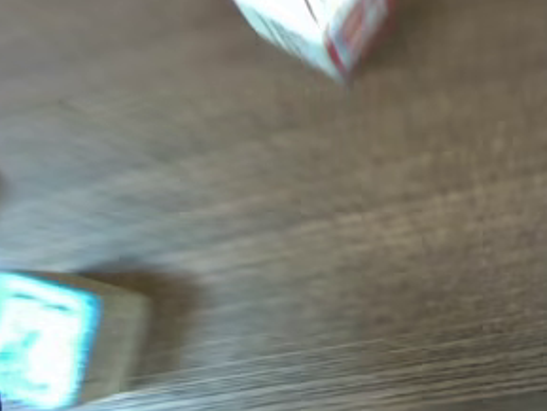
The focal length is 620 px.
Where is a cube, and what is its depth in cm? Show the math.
Position in the image: (59, 330)
Edges: (35, 407), (76, 276)
Apparent span = sqrt((76 - 35)^2 + (407 - 276)^2) = 137 px
Actual span ≈ 3.4 cm
Distance = focal length * actual span / apparent span = 620 * 3.4 / 137 = 15.4 cm
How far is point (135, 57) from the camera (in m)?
0.199
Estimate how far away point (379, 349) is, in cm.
16.7
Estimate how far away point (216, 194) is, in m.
0.185
